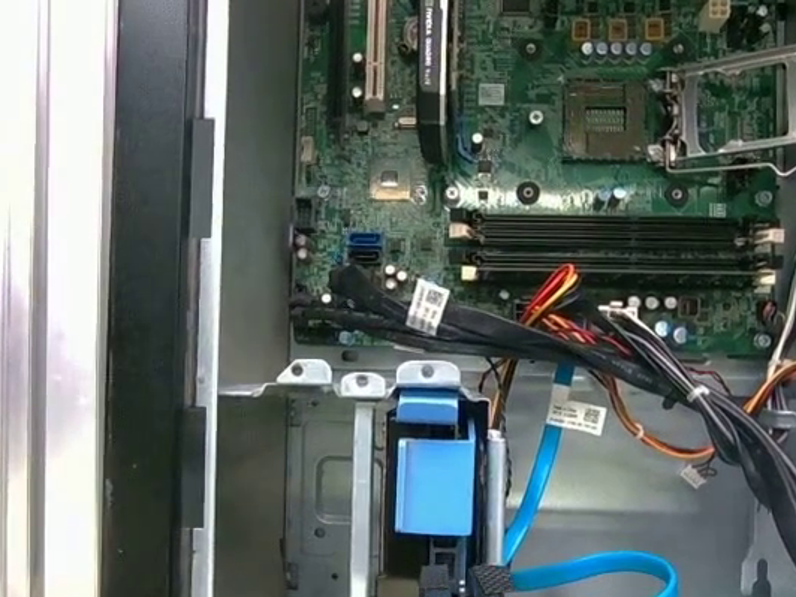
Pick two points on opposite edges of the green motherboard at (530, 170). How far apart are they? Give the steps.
Real size ≈ 24.3 cm
Edge pixels: (297, 161), (776, 180)
Size in pixels = √((776 - 297)² + (180 - 161)²) = 479 px
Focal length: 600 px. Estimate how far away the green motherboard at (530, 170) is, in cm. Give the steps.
Distance = focal length × real size / size in pixels = 600 × 24.3 / 479 = 30.4 cm
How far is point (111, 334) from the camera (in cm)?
15.1
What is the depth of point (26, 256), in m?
0.334
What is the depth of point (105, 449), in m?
0.151
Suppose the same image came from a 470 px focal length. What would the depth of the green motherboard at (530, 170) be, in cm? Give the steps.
Distance = focal length × real size / size in pixels = 470 × 24.3 / 479 = 23.8 cm
